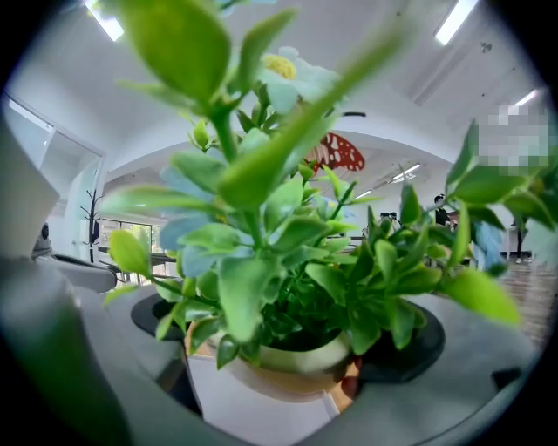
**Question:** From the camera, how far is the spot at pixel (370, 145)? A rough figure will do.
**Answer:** 1.3 meters

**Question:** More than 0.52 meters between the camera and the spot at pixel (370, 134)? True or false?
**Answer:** True

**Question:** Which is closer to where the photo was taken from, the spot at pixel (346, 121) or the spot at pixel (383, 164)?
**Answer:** The spot at pixel (346, 121)

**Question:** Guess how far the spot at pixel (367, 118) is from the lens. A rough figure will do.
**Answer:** 1.2 meters

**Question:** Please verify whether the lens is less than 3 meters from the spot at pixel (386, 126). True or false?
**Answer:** True

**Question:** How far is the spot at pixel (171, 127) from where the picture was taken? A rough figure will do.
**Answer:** 1.2 meters

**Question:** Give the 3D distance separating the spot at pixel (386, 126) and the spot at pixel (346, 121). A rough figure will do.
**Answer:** 0.7 meters

